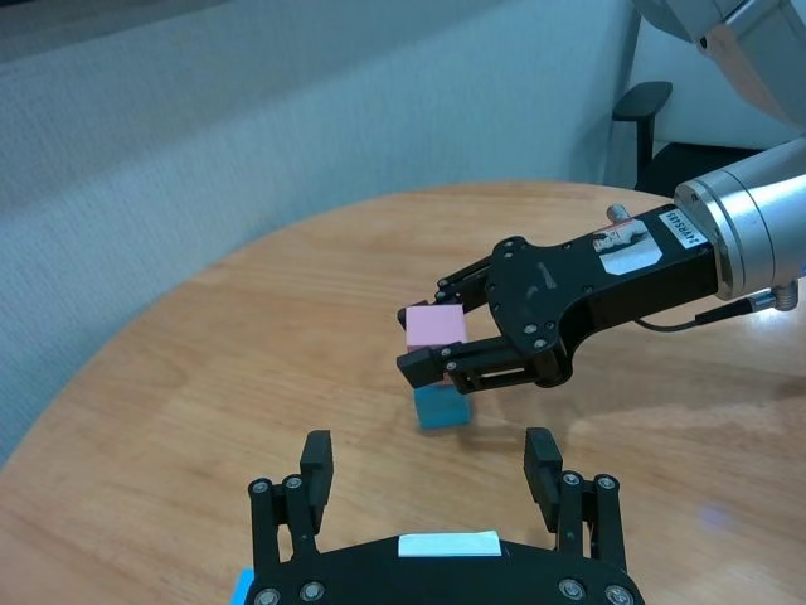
Q: Judging by the image, how wide do you think the pink block is?
A. 0.113 m
B. 0.031 m
C. 0.059 m
D. 0.217 m
A: B
Q: Give me the depth of the pink block.
A. 0.396 m
B. 0.253 m
C. 0.620 m
D. 0.161 m
A: B
Q: camera to the blank white label strip distance pls
A. 0.060 m
B. 0.191 m
C. 0.033 m
D. 0.107 m
A: D
